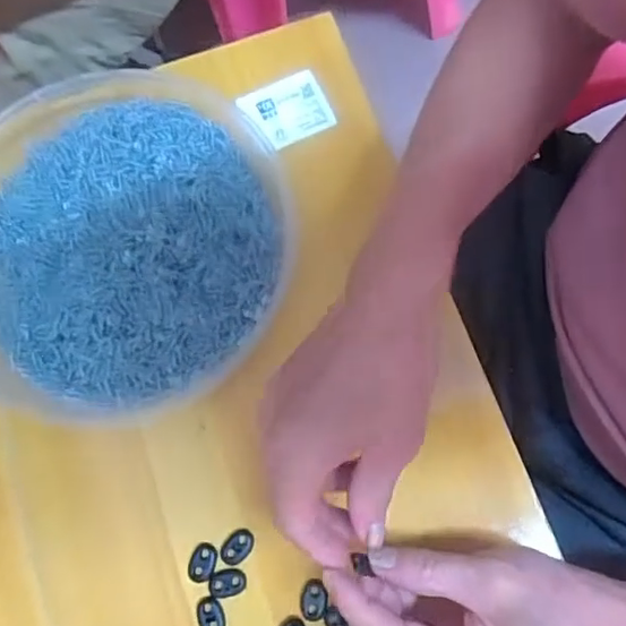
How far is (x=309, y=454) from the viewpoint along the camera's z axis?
0.290m

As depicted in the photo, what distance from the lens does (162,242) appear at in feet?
1.328

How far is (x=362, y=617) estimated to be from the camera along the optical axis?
29.4cm

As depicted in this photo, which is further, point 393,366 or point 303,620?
point 303,620

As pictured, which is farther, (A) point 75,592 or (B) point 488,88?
(A) point 75,592

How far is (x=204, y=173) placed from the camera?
1.367ft

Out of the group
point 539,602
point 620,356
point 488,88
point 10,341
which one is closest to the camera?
point 539,602

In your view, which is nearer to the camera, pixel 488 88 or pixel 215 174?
pixel 488 88

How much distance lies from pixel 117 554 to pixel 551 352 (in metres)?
0.330

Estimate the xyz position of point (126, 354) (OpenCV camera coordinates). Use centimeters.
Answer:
(-11.4, 2.6, 39.3)

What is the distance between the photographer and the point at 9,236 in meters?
0.424

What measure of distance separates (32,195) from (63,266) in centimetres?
6.4

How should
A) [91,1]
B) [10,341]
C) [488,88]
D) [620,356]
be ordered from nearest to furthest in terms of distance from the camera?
[488,88] → [620,356] → [10,341] → [91,1]

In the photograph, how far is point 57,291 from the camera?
402 mm

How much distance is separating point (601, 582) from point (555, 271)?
0.655 feet

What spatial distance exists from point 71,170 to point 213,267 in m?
0.120

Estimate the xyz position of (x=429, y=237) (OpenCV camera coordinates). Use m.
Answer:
(0.058, -0.038, 0.316)

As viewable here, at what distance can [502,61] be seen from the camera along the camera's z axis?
34.0 centimetres

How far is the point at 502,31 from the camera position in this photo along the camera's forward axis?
0.346m

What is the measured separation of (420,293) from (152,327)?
0.574 feet

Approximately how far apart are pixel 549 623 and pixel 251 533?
0.172 meters

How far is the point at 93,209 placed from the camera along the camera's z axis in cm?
41.7

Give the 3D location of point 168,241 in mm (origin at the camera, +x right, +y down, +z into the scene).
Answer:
(-91, -45, 406)
